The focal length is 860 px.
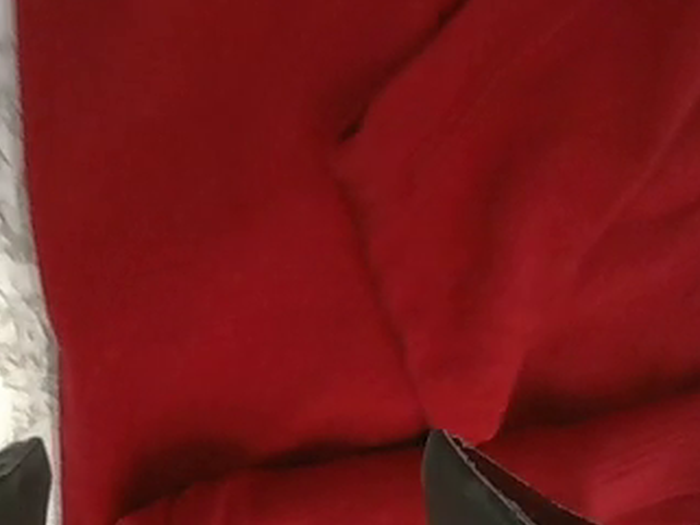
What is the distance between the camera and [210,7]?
0.605ft

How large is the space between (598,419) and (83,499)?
15.6 cm

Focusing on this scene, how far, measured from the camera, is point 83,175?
0.19 meters

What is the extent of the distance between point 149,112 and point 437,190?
7.0 cm

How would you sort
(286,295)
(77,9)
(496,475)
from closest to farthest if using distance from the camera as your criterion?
(496,475) → (77,9) → (286,295)

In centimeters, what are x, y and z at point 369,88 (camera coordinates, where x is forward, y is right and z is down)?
(20.0, 0.4, -3.9)

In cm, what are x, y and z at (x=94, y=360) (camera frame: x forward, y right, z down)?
(20.3, -6.3, 2.4)

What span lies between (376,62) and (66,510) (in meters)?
0.14

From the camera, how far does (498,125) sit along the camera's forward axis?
20.7cm

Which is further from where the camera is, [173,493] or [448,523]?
[173,493]

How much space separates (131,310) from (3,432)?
48 mm

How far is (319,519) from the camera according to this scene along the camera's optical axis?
0.22 m

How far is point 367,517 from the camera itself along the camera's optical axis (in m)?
0.22

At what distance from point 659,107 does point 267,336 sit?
0.11m

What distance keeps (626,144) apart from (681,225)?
0.06 metres

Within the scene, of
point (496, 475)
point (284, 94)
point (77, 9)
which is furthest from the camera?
point (284, 94)

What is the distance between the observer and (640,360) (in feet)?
0.91

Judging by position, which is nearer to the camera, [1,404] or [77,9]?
[77,9]

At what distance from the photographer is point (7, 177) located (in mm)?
185

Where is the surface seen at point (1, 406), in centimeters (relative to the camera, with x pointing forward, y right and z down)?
(20.3, -8.7, 3.6)

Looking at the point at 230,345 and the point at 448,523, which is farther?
the point at 230,345

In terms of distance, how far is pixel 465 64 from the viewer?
0.20 meters

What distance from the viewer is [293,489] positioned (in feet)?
0.72
